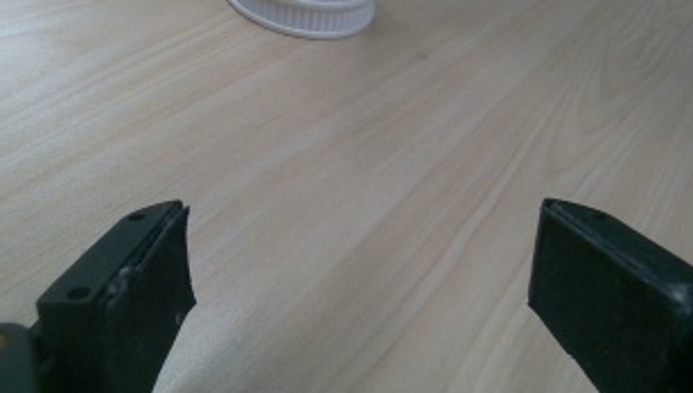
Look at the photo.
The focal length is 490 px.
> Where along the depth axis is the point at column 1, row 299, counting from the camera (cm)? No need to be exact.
12
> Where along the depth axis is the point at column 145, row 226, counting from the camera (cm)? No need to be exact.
8
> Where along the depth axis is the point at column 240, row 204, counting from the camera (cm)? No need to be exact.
16
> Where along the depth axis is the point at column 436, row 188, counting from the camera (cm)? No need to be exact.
18
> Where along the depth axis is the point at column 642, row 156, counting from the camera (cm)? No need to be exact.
23
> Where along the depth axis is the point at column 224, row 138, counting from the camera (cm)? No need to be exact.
17
